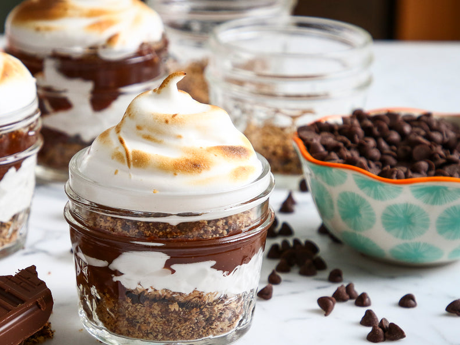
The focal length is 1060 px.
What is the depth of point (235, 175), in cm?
36.8
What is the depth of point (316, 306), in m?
0.419
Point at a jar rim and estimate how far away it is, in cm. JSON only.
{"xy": [168, 198], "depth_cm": 35.7}
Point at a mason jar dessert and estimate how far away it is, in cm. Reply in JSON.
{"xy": [169, 226], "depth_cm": 36.2}
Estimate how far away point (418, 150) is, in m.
0.438
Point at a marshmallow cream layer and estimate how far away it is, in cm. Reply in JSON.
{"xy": [170, 157], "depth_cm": 36.4}
